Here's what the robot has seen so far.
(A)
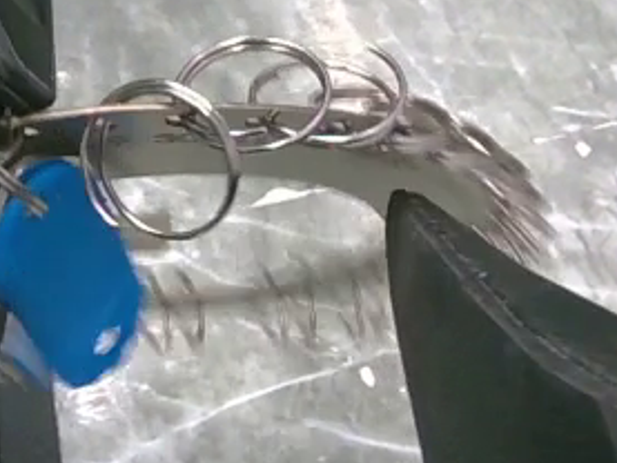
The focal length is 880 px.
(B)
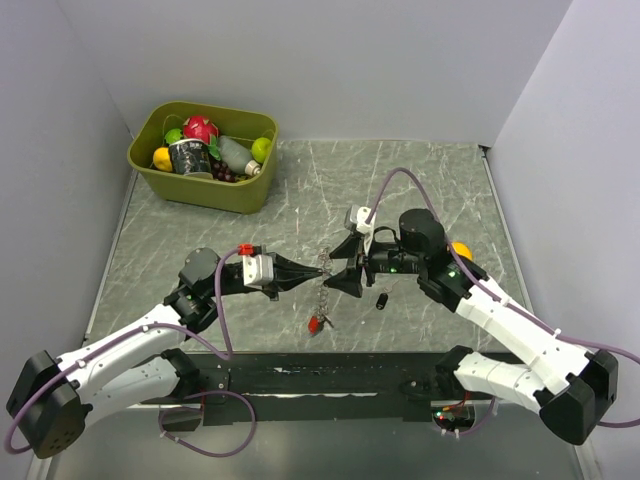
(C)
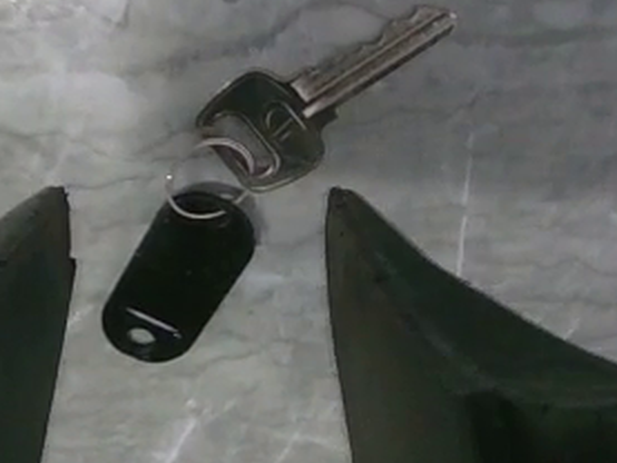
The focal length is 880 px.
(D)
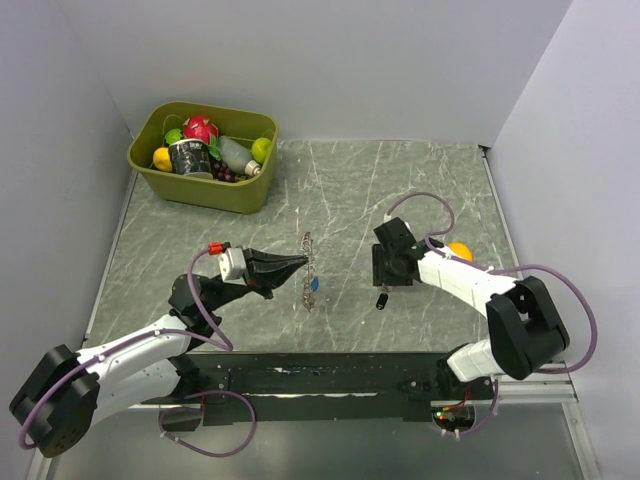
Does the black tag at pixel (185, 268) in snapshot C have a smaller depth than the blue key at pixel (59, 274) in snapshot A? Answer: no
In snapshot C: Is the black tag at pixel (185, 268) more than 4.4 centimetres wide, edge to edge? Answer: no
